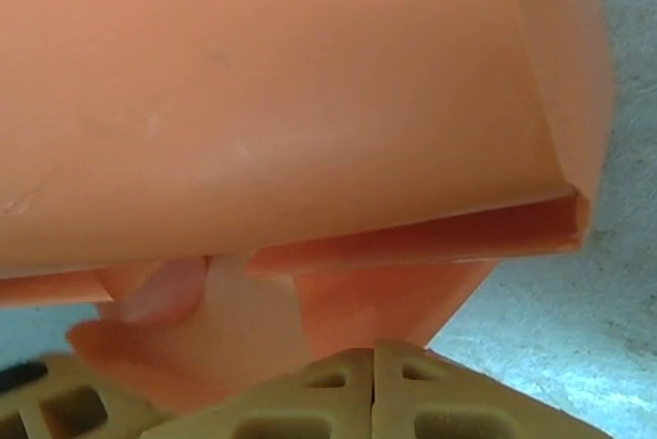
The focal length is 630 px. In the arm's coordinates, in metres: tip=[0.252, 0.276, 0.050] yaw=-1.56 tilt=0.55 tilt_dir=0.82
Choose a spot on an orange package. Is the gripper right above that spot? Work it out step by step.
Orange package: at (273, 16)
Where the gripper would land: (416, 337)
Error right in the image ≈ 0.000 m
Error up in the image ≈ 0.050 m
Image right, in the arm's axes = (cos(yaw), sin(yaw)) = (cos(-1.56), sin(-1.56)) = (0.011, -1.000)
Image up, in the arm's axes = (-sin(yaw), cos(yaw)) = (1.000, 0.011)
Move = error right · image right + error up · image up = 0.000 · (0.011, -1.000) + 0.050 · (1.000, 0.011) = (0.050, 0.001) m
Goal = tip + move = (0.252, 0.276) + (0.050, 0.001) = (0.302, 0.277) m
Distance to move = √(0.050² + 0.001²) = 0.050 m
Lined up (within 0.02 m)? 0.050 ≥ 0.02, so no
